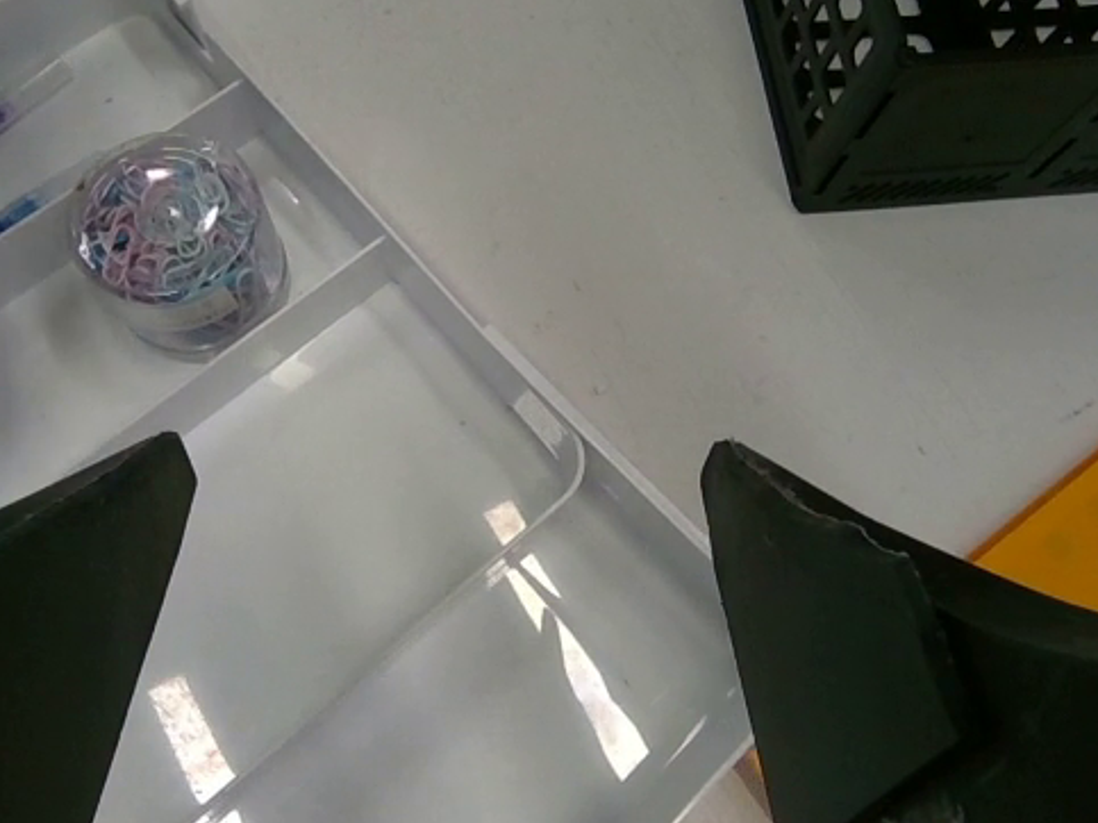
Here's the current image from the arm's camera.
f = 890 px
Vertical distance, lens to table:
0.292m.
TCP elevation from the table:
0.146m.
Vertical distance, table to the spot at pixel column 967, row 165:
0.028m.
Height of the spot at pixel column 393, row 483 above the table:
0.000m.
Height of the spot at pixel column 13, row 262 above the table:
0.018m.
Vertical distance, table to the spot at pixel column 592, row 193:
0.000m.
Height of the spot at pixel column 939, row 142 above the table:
0.043m.
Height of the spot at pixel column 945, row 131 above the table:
0.050m.
